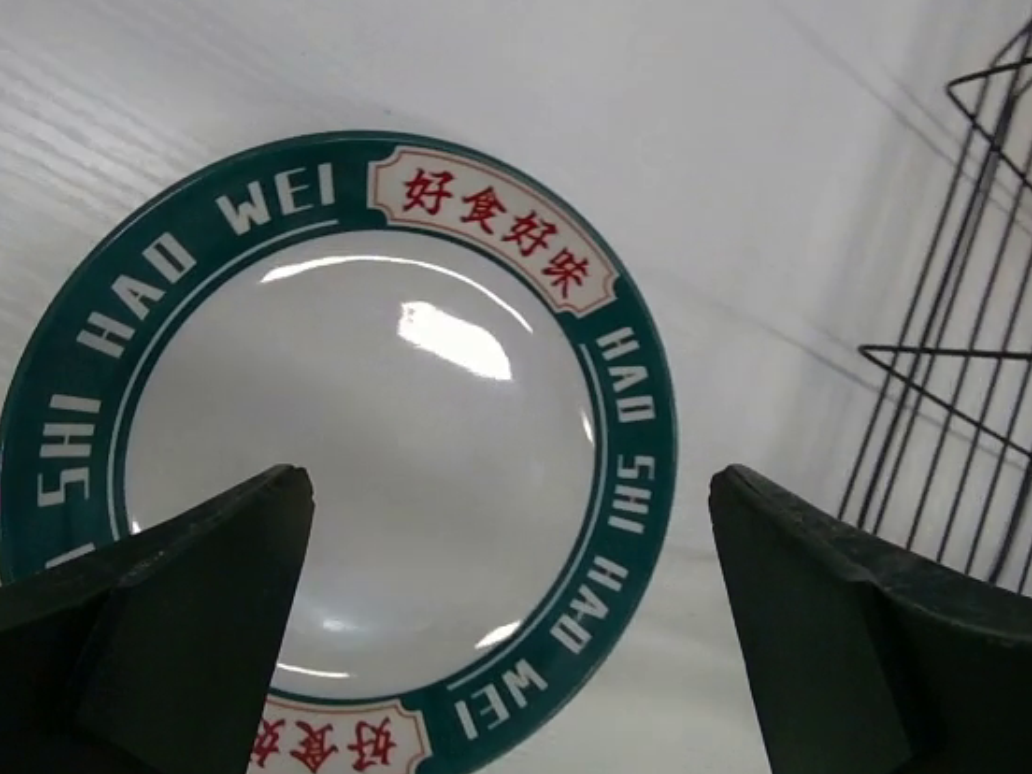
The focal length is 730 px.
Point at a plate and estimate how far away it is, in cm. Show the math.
Location: (337, 472)
Endpoints: (112, 230), (590, 678)
Size in the image = sqrt((590 - 112)^2 + (678 - 230)^2) = 655 px
Actual size ≈ 19.8 cm
Distance from the camera = focal length * actual size / size in the image = 730 * 19.8 / 655 = 22.1 cm
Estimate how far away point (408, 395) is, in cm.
23.0
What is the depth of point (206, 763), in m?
0.105
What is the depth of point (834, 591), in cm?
9.1
